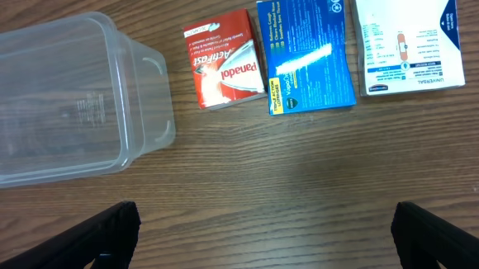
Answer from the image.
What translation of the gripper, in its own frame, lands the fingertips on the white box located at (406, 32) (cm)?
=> right by 12.3, up by 4.4, forward by 16.7
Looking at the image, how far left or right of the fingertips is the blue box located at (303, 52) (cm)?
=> right by 3.8
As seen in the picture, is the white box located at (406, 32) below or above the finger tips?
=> above
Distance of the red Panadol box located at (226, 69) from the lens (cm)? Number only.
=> 26.8
